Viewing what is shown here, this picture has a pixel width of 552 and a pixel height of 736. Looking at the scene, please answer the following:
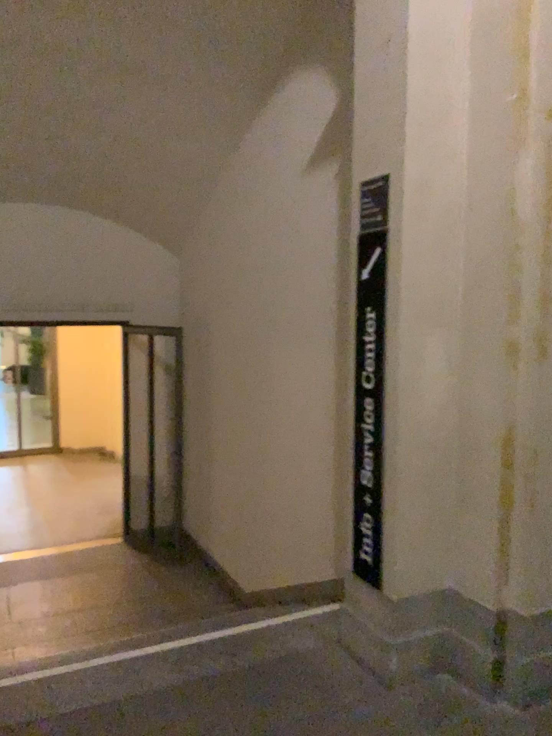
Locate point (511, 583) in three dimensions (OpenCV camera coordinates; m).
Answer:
(0.92, 0.85, 2.43)

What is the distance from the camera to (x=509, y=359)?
2377 mm

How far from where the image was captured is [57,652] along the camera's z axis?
3637 mm

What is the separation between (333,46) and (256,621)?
306 cm

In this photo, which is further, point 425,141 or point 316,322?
point 316,322

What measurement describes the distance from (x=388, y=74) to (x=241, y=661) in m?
2.50

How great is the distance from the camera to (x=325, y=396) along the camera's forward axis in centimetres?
365

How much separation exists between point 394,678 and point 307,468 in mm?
1520

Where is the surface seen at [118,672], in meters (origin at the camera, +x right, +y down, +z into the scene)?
(-0.67, 1.30, 2.62)

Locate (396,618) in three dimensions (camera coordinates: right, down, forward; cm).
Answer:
(50, 106, 260)

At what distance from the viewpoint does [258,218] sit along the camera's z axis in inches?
175

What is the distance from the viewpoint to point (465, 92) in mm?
2453

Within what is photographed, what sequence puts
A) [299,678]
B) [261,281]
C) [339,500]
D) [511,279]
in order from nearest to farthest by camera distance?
[511,279] → [299,678] → [339,500] → [261,281]

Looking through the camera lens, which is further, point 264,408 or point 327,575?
point 264,408

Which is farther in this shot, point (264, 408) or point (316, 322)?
point (264, 408)

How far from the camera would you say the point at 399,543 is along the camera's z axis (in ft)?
8.37

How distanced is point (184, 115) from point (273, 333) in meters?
1.81

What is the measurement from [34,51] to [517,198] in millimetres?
3389

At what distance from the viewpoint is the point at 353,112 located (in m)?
2.73

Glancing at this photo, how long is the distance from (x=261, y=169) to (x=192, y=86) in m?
0.75

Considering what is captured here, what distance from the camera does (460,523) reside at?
8.40 ft

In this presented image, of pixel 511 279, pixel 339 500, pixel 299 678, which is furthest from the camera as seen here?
pixel 339 500

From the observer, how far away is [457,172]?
249cm
